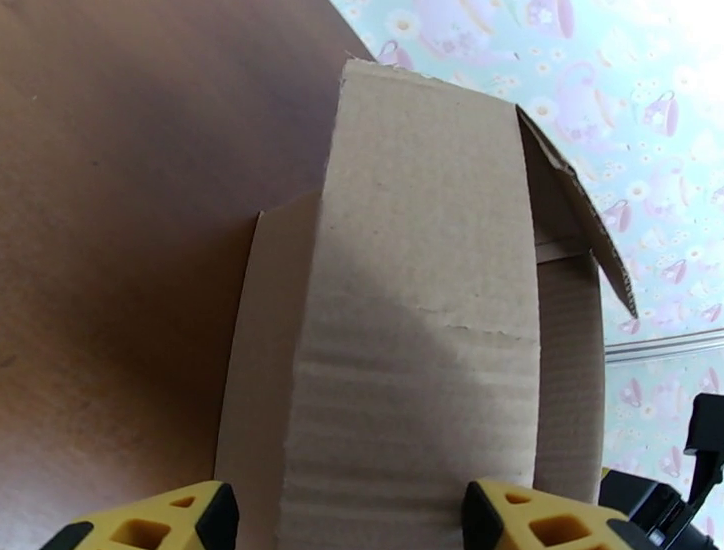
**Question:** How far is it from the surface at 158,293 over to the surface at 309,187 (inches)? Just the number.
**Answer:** 5.4

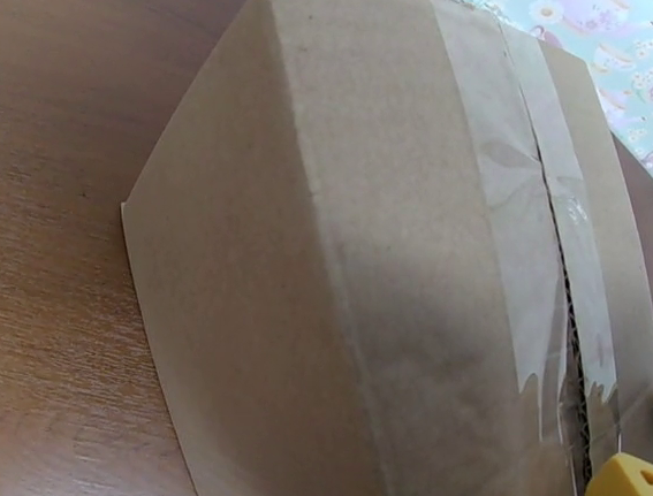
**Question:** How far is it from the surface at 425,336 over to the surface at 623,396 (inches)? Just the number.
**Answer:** 3.5

